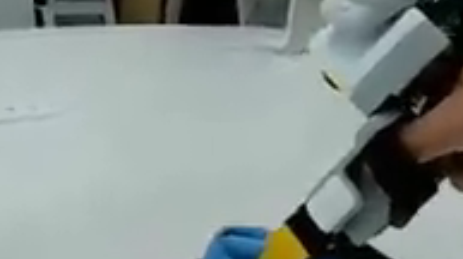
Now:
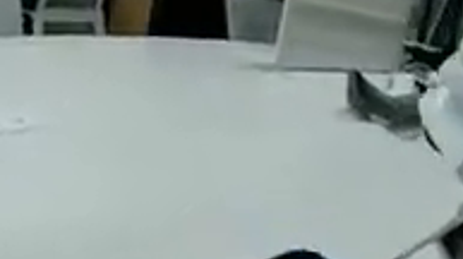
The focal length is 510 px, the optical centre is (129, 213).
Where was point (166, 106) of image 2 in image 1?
[179, 90]
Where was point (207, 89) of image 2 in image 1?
[219, 74]
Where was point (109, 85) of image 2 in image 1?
[122, 71]
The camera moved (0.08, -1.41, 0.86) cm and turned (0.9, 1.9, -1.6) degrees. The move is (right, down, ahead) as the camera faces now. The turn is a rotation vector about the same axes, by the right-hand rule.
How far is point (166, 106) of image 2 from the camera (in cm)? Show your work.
Same point in image 1: (179, 90)
Lens distortion: small
With the camera's turn undone = (179, 90) rotated by (-0.9, -1.9, 1.6) degrees = (165, 100)
Shift in y = 100 − 106 = -6 px, too small to triangulate
Depth ≈ 81.1 cm
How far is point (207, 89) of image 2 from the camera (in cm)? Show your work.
Same point in image 1: (219, 74)
Lens distortion: too large to triangulate
Depth ≈ 96.1 cm
